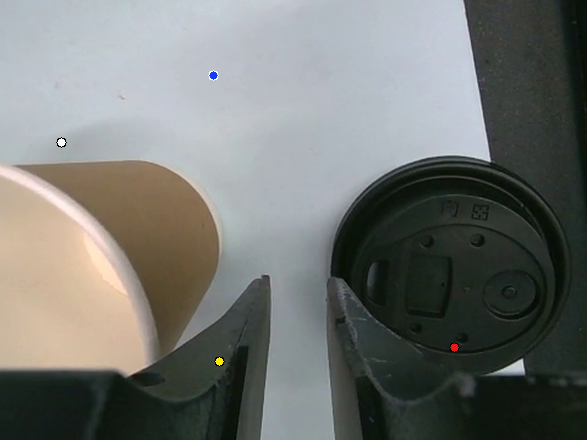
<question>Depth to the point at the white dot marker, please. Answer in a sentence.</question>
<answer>As far as I can tell, the point at the white dot marker is 203 millimetres from the camera.</answer>
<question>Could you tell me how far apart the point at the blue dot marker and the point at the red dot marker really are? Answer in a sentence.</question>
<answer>The straight-line distance between the point at the blue dot marker and the point at the red dot marker is 136 millimetres.</answer>
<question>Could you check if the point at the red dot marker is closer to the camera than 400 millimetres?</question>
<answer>Yes</answer>
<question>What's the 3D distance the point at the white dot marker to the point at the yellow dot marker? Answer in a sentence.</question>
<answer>As the crow flies, the point at the white dot marker to the point at the yellow dot marker is 156 millimetres.</answer>
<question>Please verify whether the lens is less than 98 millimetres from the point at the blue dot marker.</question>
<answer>No</answer>
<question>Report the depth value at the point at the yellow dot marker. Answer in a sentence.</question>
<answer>The estimated depth of the point at the yellow dot marker from the camera is 85 millimetres.</answer>
